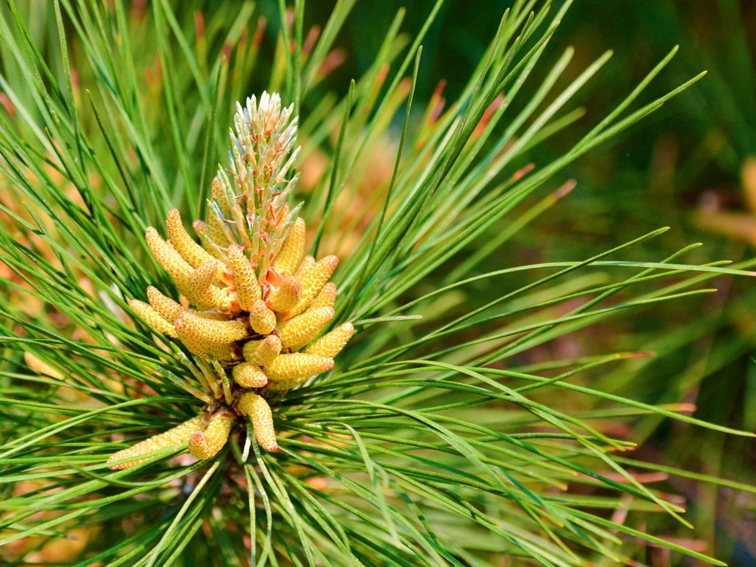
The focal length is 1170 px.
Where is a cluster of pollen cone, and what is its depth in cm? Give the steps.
Pixel: (244, 290)
Edges: (213, 455), (272, 96)
Apparent size = √((272 − 213)² + (455 − 96)²) = 364 px
Physical size ≈ 8.8 cm
Depth = focal length × physical size / apparent size = 1170 × 8.8 / 364 = 28.3 cm
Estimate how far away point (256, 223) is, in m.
0.281
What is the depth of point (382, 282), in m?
0.304
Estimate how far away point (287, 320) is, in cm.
28.7
